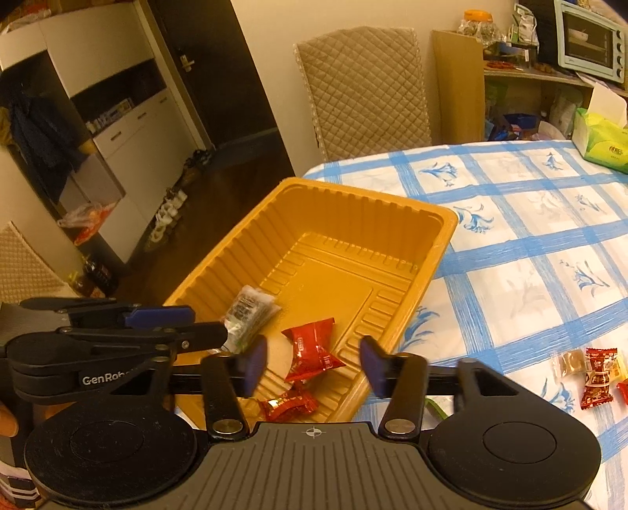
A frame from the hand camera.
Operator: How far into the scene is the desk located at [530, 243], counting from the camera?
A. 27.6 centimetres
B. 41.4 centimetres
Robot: A
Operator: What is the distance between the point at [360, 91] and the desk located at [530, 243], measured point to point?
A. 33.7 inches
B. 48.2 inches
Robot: A
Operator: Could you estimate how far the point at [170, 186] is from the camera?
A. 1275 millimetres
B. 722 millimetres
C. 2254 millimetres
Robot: C
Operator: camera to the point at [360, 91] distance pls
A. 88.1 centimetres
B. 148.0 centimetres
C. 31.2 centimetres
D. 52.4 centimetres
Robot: A
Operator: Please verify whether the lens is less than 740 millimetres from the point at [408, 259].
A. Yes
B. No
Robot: A
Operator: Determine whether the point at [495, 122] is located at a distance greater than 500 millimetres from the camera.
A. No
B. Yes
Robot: B
